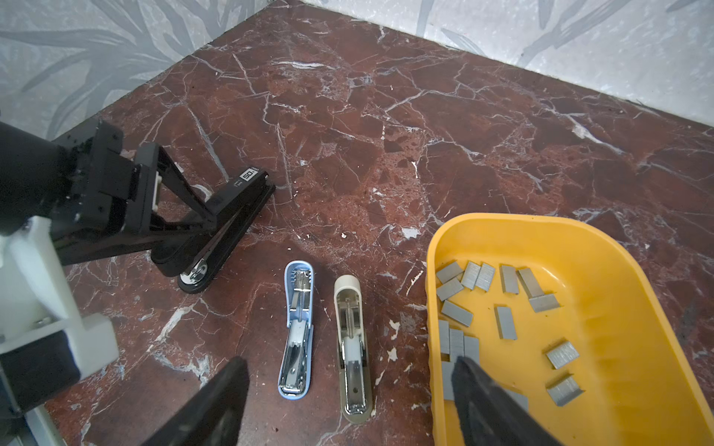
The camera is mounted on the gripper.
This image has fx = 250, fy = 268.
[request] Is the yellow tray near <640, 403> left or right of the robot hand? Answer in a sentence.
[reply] The lateral correction needed for the yellow tray near <640, 403> is to the right.
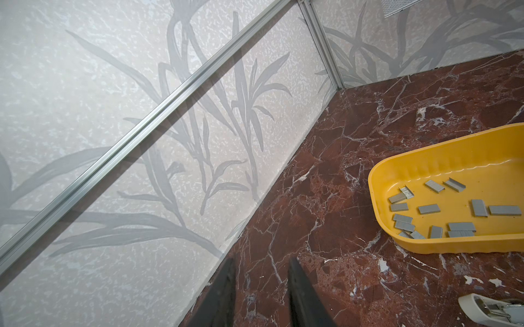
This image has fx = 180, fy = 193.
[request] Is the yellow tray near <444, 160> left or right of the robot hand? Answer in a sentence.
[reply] The lateral correction needed for the yellow tray near <444, 160> is to the right.
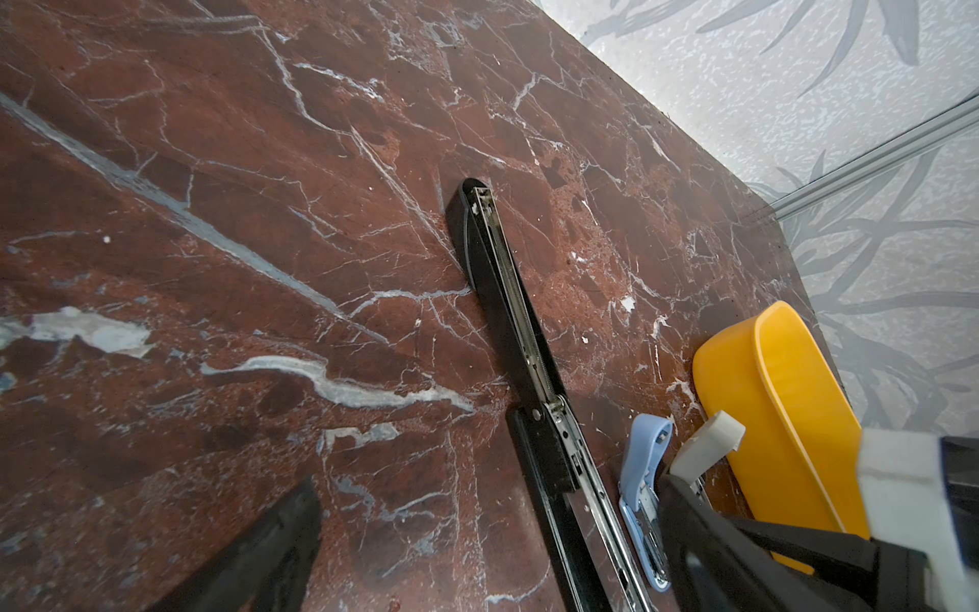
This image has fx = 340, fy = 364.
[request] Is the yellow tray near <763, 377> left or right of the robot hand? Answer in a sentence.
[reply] The lateral correction needed for the yellow tray near <763, 377> is to the right.
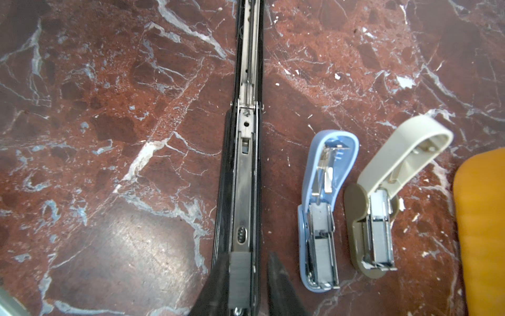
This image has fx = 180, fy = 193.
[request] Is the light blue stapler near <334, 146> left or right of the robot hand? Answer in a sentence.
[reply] The lateral correction needed for the light blue stapler near <334, 146> is to the right.
